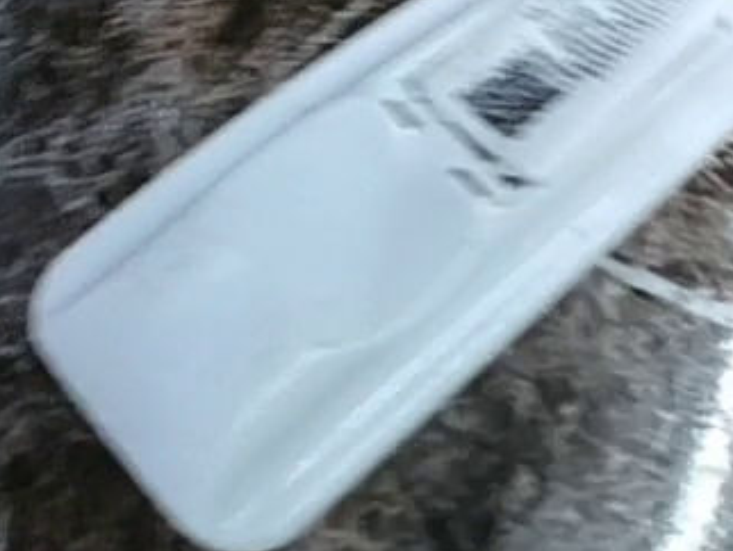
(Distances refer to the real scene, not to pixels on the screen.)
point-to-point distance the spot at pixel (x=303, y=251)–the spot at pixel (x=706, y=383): 3 in
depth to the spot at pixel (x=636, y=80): 4 in
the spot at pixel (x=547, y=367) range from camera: 5 in
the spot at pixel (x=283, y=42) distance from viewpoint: 5 in
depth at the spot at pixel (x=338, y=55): 4 in
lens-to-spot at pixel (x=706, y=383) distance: 5 in
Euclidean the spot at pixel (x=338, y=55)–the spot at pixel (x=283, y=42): 1 in
